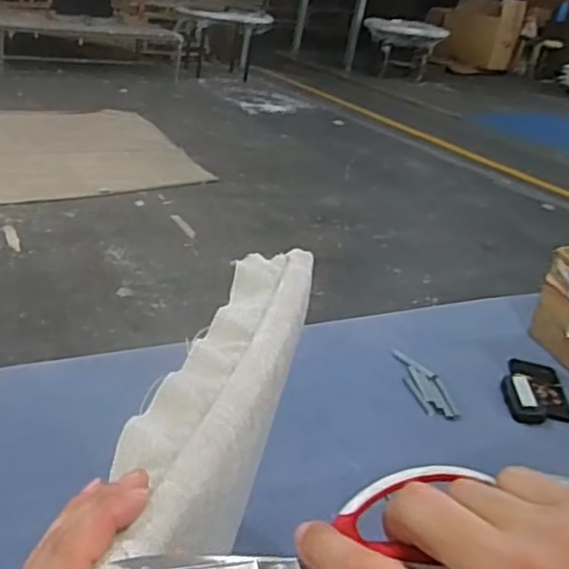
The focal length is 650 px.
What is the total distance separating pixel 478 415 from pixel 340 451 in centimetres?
25.6

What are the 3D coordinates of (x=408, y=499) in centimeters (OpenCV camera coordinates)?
(5.0, 9.3, 30.2)

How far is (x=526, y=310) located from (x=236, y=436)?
1295mm

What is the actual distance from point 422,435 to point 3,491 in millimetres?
640

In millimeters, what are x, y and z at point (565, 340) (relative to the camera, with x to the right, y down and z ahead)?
(515, 102, 1363)

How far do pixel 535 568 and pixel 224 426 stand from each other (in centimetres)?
19.0

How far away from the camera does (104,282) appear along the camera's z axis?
279.3 cm

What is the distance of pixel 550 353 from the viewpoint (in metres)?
1.404

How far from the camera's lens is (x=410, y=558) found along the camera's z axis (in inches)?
12.49

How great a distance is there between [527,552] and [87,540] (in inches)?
7.30

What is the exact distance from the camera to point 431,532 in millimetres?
290

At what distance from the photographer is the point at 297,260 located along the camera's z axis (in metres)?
0.649

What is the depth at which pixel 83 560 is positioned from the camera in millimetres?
297

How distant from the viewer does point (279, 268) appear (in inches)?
24.74

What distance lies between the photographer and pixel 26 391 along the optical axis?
0.984m

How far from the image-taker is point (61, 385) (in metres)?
1.012

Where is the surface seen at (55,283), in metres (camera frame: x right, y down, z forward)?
(-1.019, -0.002, 2.709)

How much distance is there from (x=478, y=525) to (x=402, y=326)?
108.0 centimetres
